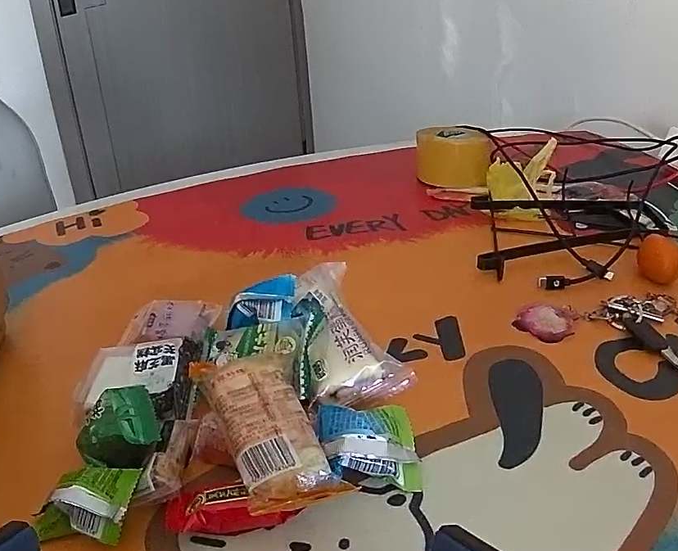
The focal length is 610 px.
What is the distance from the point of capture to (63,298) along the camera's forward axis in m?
0.466

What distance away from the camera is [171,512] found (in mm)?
269

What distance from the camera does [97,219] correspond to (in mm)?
602

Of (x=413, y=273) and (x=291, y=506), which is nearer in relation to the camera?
(x=291, y=506)

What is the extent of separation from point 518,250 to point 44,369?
1.235ft

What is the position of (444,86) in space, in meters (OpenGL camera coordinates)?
(0.241, 0.422, -1.305)

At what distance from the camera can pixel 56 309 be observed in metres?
0.452

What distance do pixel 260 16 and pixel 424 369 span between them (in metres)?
1.842

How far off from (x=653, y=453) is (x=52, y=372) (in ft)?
1.274

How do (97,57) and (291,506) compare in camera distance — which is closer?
(291,506)

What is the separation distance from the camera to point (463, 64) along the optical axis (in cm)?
121.3

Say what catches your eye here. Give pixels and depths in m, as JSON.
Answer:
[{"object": "colourful cat-print table mat", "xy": [525, 497], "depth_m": 0.288}, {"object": "black stand", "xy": [582, 202], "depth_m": 0.573}, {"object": "yellow tape roll", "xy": [451, 157], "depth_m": 0.615}]

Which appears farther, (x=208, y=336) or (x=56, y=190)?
(x=56, y=190)

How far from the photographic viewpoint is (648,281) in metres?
0.475

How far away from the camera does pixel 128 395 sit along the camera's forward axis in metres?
0.303

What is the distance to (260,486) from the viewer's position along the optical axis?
24.8 cm

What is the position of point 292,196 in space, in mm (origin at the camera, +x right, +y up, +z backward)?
(-46, 81, -623)

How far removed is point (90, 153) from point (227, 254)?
5.298 feet
